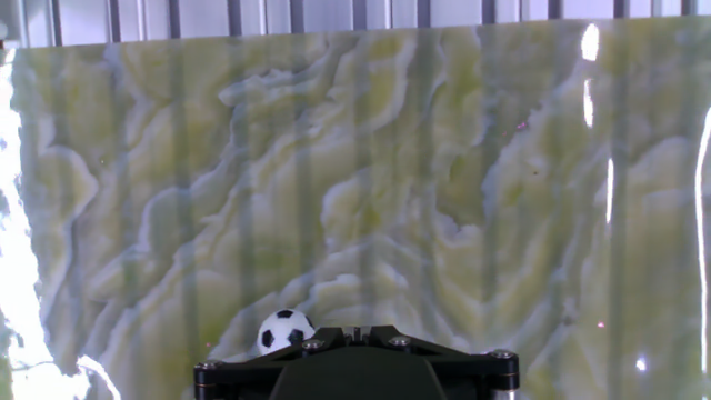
What's the range from the camera to the spot at pixel [277, 71] in inches? Answer in JSON.
=> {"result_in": 12.6}
What's the range from the camera to the spot at pixel [650, 120] in inches? Answer in JSON.
=> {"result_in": 12.2}
What's the range from the camera to the spot at pixel [58, 286] in inches? Answer in JSON.
=> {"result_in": 13.5}
What's the range from the camera to the spot at pixel [546, 238] in inches? Answer in JSON.
=> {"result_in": 12.6}
What's the range from the camera to the spot at pixel [683, 142] in inches? Answer in JSON.
=> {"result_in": 12.2}
What's the range from the camera to the spot at pixel [501, 297] in inches? Answer in JSON.
=> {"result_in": 12.9}
What distance is there between the spot at pixel [501, 297] and the spot at pixel [683, 142] in inches? Answer in JSON.
=> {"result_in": 5.8}
Find out if the spot at pixel [270, 59] is farther than 5.4 inches from the camera
Answer in JSON.
=> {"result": true}
